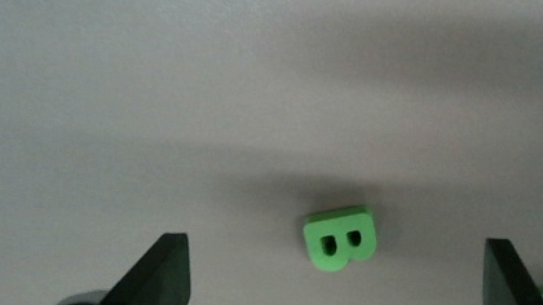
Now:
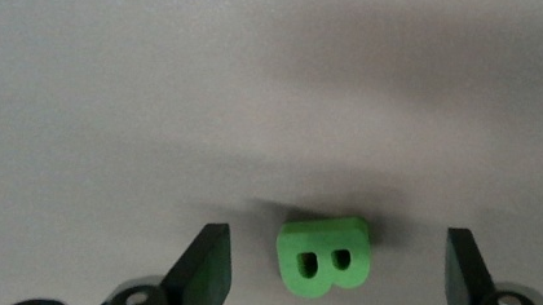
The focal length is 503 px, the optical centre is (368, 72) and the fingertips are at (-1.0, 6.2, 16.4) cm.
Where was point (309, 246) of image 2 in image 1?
[329, 230]
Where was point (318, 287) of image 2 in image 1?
[338, 262]
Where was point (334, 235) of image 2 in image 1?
[347, 219]
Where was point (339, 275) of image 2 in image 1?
[353, 251]
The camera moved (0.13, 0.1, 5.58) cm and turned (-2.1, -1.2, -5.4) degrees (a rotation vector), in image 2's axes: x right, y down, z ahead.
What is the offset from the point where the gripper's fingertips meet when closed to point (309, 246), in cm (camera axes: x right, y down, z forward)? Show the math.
Match in image 1: (329, 230)
Lens distortion: small
Without the rotation = (329, 230) rotated by (2.1, 1.2, 5.4) degrees = (326, 206)
Disparity in y = 206 - 246 = -40 px
Pixels from centre = 206 - 72 = 134 px
Depth = (focal length * move down - pixels from centre * move ahead) / disparity = (503 * 0.1 - 134 * 5.58) / (-40) = (50.3 - 747.72) / (-40) = -697.42 / (-40) = 17.4 cm
Right of the camera = (x - centre x) * depth / focal length = (309 - 368) * 17.4 / 503 = -2.0 cm
Down from the camera = (y - centre y) * depth / focal length = (246 - 72) * 17.4 / 503 = 6.0 cm
Offset = (right, down, depth) - fingertips = (-2.0, 6.0, 17.4) - (-1.0, 6.2, 16.4) = (-1.0, -0.2, 1.0) cm
Would the fingertips close on that exact spot? maybe
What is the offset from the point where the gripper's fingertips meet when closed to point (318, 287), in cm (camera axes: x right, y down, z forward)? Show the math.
Match in image 1: (338, 262)
Lens distortion: small
Without the rotation = (338, 262) rotated by (2.1, 1.2, 5.4) degrees = (332, 238)
Disparity in y = 238 - 287 = -49 px
Pixels from centre = 238 - 72 = 166 px
Depth = (focal length * move down - pixels from centre * move ahead) / disparity = (503 * 0.1 - 166 * 5.58) / (-49) = (50.3 - 926.28) / (-49) = -875.98 / (-49) = 17.9 cm
Right of the camera = (x - centre x) * depth / focal length = (318 - 368) * 17.9 / 503 = -1.8 cm
Down from the camera = (y - centre y) * depth / focal length = (287 - 72) * 17.9 / 503 = 7.7 cm
Offset = (right, down, depth) - fingertips = (-1.8, 7.7, 17.9) - (-1.0, 6.2, 16.4) = (-0.8, 1.5, 1.5) cm
Would the fingertips close on that exact spot? maybe
